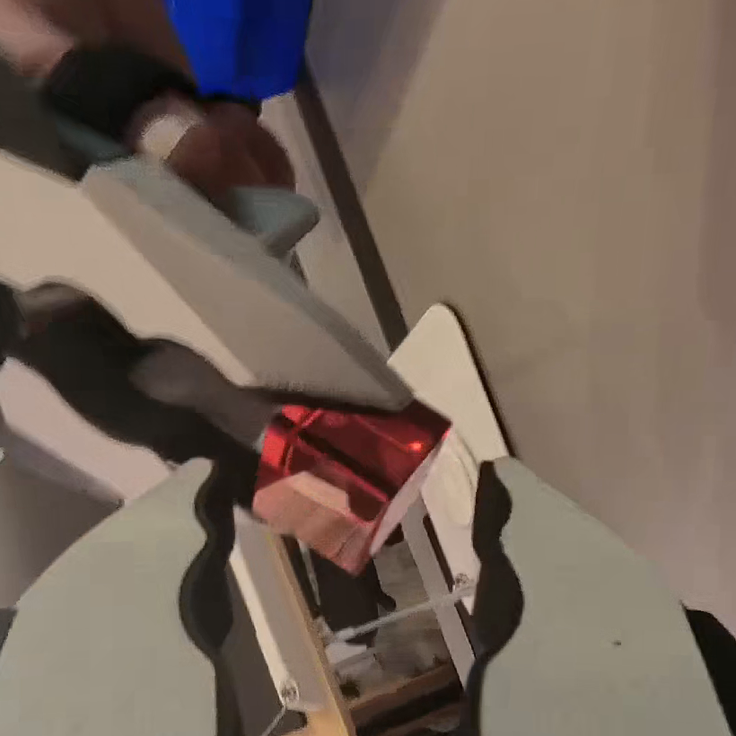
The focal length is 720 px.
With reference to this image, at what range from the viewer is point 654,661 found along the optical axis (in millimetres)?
79

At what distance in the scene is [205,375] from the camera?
175 mm

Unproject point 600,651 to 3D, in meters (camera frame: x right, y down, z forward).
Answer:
(0.027, 0.033, 0.080)

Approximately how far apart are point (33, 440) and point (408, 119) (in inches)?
13.86

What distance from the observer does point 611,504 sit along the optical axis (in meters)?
0.367

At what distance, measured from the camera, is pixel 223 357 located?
123 millimetres

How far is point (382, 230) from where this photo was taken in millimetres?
544

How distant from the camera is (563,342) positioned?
1.235 ft

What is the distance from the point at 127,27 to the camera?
21.7cm

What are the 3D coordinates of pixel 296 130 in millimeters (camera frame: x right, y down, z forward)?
(-61, -185, 657)

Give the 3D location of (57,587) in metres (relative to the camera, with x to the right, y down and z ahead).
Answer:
(-0.041, 0.029, 0.090)

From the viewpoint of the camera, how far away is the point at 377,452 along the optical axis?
4.70 inches

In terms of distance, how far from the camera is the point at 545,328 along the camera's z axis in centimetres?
38.8
